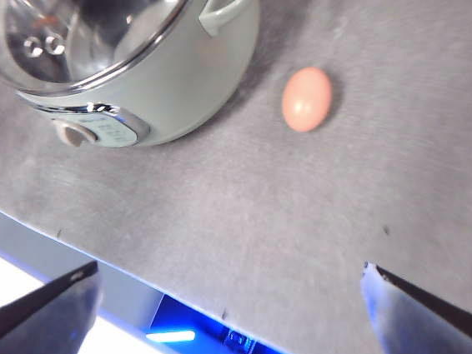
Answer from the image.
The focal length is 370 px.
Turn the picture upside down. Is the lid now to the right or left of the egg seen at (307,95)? right
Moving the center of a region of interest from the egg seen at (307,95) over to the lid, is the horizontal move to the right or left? left
